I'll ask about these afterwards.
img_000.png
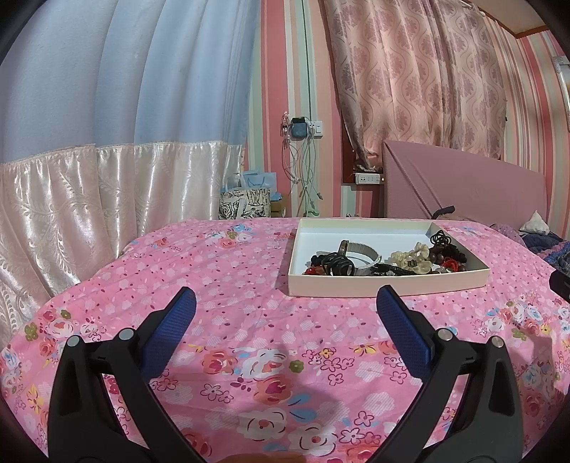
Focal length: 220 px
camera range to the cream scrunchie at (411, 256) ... 31.6 centimeters
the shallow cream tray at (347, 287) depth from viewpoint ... 26.6 centimeters
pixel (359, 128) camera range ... 105.7 centimeters
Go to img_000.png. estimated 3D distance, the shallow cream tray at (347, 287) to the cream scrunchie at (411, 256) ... 13.9 centimeters
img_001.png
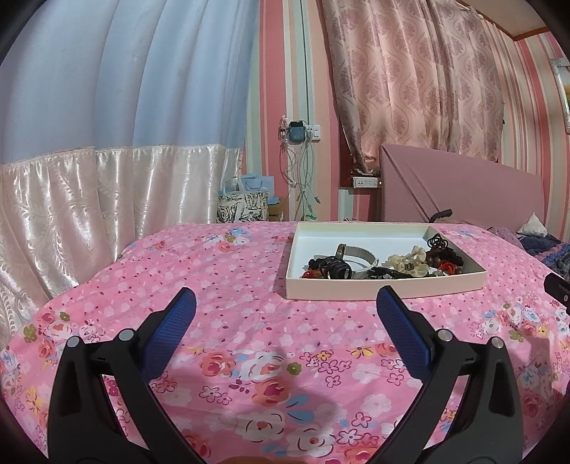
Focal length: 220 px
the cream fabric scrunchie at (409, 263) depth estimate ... 31.4 centimeters
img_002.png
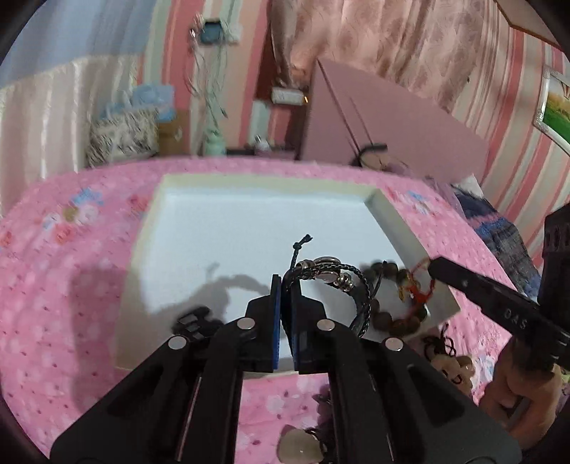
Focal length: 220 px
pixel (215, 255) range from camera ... 22.2 centimeters
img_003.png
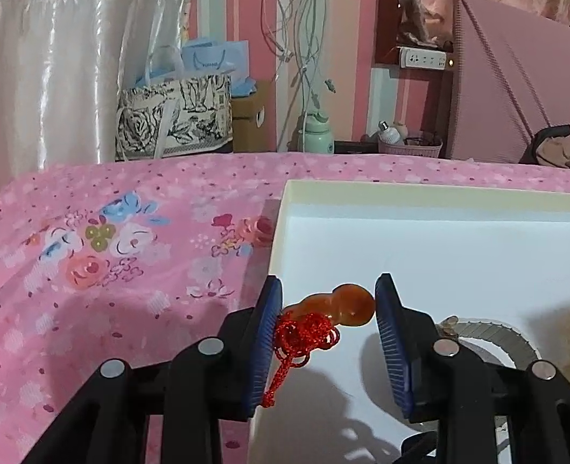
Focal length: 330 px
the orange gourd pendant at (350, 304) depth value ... 11.1 centimeters
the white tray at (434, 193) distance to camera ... 24.8 centimeters
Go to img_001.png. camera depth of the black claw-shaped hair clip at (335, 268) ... 28.6 centimeters
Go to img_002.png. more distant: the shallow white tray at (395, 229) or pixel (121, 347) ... the shallow white tray at (395, 229)
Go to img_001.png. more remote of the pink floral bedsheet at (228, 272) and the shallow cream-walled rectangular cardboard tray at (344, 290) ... the pink floral bedsheet
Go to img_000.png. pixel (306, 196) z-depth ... 125.2 centimeters
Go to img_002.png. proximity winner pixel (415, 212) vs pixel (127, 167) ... pixel (127, 167)
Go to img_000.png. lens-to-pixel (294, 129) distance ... 113.1 centimeters
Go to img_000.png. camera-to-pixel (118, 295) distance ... 23.1 centimeters
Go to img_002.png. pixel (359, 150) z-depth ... 104.0 centimeters
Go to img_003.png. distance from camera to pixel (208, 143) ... 61.2 centimeters
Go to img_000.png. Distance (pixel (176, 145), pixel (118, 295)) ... 46.4 centimeters
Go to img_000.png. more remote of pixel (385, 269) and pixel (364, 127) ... pixel (364, 127)
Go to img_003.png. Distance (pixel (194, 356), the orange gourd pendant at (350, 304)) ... 5.7 centimeters
